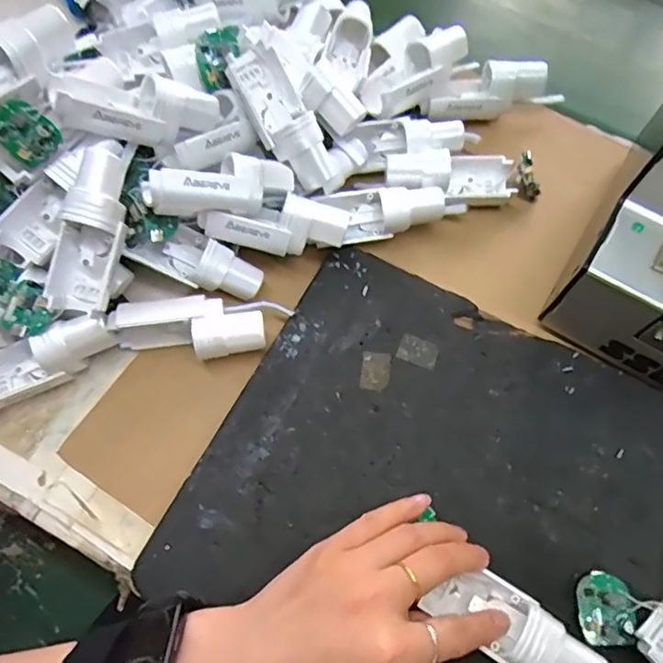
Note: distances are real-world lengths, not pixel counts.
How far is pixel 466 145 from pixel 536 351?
0.534 ft

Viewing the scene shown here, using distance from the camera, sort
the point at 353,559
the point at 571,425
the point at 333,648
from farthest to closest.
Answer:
the point at 571,425
the point at 353,559
the point at 333,648

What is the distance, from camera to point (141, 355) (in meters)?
0.36

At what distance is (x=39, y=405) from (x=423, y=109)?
1.109 feet

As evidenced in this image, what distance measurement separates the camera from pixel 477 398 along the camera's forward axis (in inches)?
13.66

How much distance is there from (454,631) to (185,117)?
31.3 cm

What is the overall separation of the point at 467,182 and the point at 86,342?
27.9 cm

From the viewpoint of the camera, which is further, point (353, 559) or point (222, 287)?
point (222, 287)

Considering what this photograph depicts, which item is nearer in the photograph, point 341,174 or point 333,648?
point 333,648

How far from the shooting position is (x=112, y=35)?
0.40m

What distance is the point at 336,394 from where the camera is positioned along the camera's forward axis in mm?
347

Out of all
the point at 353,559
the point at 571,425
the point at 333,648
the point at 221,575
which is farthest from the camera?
the point at 571,425

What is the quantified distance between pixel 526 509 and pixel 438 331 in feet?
0.39

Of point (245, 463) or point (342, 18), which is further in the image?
point (342, 18)

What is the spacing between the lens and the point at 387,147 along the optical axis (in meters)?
0.41

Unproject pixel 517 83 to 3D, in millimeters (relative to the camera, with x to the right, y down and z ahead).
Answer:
(137, -183, 413)

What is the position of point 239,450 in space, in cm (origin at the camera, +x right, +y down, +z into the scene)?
(-5.5, 7.1, 33.4)

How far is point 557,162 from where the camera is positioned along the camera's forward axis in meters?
0.43

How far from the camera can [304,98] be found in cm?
36.4

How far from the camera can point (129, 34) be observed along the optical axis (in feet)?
1.31

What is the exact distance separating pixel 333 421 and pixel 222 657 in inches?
5.47

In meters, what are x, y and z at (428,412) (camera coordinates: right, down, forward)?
(0.059, 0.050, 0.343)

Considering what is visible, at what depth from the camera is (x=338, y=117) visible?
0.37 metres
